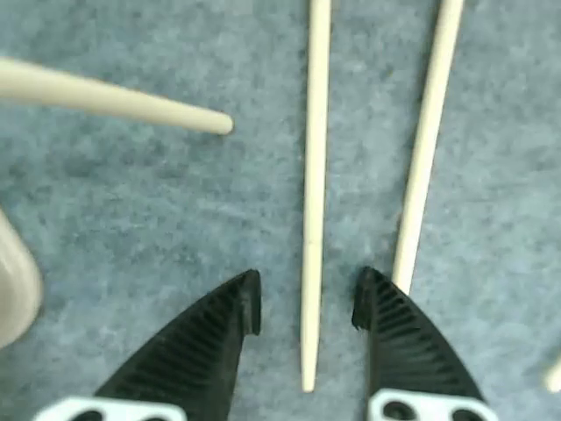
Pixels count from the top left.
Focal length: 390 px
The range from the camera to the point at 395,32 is 0.12 m.
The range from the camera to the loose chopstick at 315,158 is 0.12 m.
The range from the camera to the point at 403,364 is 0.09 m.
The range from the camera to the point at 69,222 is 0.12 m.
